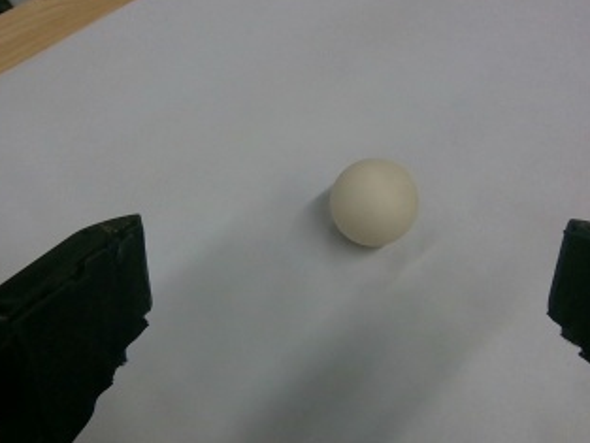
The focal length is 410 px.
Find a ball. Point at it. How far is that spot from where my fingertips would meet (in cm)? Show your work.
Where the fingertips would meet: at (346, 244), depth ≈ 11.4 cm
Ball: at (374, 204), depth ≈ 17.4 cm
Forward = object depth − fingertip depth = 17.4 − 11.4 = 6.0 cm
Right of the fingertips ≈ 1.7 cm
Down from the fingertips ≈ -1.3 cm
Total distance = √(forward² + right² + down²) = √(6.0² + 1.7² + (-1.3)²) = 6.4 cm
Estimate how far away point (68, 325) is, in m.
0.064
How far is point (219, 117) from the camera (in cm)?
24.3
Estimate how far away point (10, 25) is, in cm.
32.1
